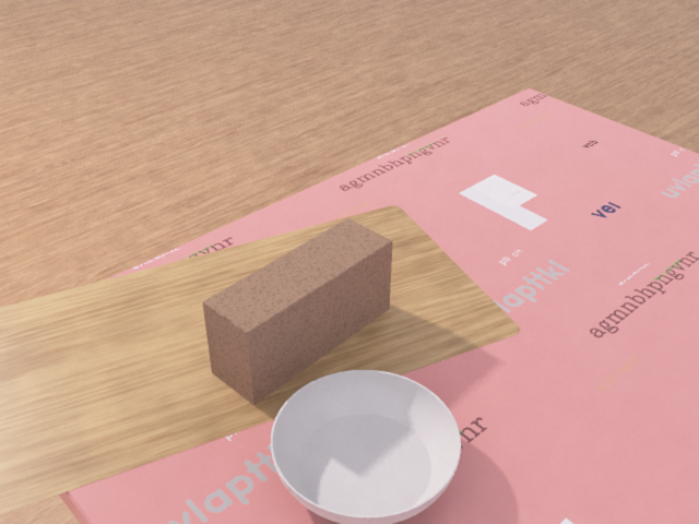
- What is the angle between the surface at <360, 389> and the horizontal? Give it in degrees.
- 60 degrees
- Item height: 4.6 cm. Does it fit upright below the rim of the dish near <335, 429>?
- No
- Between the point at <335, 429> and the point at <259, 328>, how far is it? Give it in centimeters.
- 10.5 cm
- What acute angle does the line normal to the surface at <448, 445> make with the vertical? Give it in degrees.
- 60 degrees
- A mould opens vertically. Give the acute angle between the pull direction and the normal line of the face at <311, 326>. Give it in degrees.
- 90 degrees
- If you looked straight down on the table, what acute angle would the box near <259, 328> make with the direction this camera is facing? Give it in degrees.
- 43 degrees
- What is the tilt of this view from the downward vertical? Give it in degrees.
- 54 degrees
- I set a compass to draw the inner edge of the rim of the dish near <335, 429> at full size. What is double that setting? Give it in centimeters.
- 14.1 cm
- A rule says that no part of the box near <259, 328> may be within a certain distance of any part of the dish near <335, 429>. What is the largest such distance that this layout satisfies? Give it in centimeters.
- 3.9 cm
